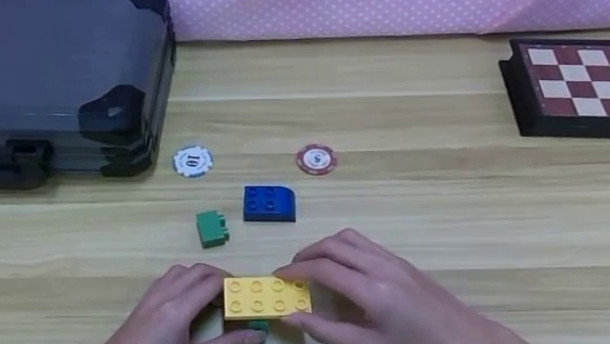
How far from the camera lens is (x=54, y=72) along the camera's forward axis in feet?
1.533

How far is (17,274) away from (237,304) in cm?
20.9

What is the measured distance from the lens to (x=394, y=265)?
395 mm

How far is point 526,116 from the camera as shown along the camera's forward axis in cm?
57.5

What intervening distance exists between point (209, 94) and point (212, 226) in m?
0.188

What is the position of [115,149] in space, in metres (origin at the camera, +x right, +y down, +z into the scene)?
(-0.168, -0.022, 0.470)

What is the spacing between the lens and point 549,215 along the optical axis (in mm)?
513

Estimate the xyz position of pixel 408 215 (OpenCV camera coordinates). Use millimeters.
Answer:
(93, 43, 511)

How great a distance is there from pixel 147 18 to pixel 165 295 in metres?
0.297

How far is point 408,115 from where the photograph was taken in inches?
23.24

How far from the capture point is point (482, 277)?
485 millimetres

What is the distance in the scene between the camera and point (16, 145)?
45.4cm

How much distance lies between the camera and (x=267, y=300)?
1.323 ft

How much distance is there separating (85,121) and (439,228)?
1.063 feet

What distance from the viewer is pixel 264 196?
0.497 meters

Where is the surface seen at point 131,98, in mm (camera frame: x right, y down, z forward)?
(-150, -71, 458)

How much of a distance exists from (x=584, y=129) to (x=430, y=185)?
16.9 centimetres

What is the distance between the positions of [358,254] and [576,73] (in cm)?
35.1
